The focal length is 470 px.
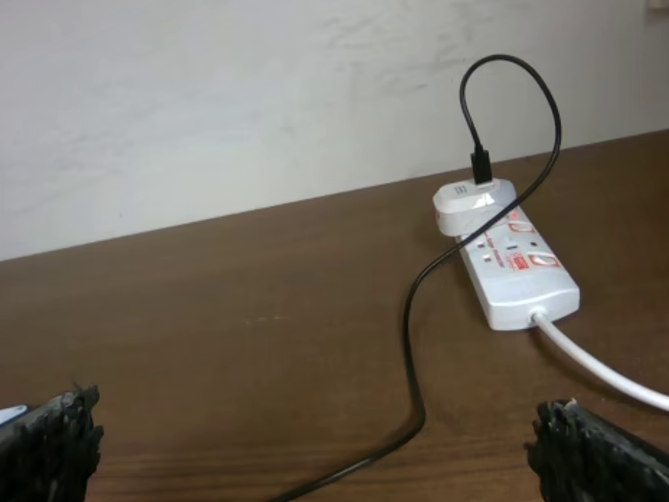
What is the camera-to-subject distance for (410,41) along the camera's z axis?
1.748ft

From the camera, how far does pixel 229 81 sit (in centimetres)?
55.7

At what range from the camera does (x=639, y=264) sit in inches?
14.70

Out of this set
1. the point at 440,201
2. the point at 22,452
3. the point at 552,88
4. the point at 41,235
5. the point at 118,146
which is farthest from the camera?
the point at 41,235

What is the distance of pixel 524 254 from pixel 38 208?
637 mm

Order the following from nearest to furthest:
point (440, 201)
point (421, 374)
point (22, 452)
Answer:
point (22, 452) < point (421, 374) < point (440, 201)

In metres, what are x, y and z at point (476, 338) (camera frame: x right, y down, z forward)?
(0.103, 0.063, 0.344)

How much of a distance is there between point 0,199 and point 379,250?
54.8cm

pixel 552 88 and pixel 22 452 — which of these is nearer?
pixel 22 452

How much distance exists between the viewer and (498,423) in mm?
281

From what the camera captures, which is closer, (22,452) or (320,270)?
(22,452)

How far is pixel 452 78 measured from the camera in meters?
0.552

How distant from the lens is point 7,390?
412mm

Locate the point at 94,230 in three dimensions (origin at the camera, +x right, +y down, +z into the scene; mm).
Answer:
(-348, -30, 665)

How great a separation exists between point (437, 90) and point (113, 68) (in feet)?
1.281

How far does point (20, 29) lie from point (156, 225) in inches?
11.11

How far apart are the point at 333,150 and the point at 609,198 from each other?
312 millimetres

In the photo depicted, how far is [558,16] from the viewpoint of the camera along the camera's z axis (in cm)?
51.5

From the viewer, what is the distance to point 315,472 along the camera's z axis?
0.279m

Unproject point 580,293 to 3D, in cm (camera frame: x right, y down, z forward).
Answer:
(18.7, 3.2, 36.1)

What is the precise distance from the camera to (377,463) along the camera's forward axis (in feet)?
0.904

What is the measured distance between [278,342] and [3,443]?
12.78 inches

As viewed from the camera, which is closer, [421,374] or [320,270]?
[421,374]
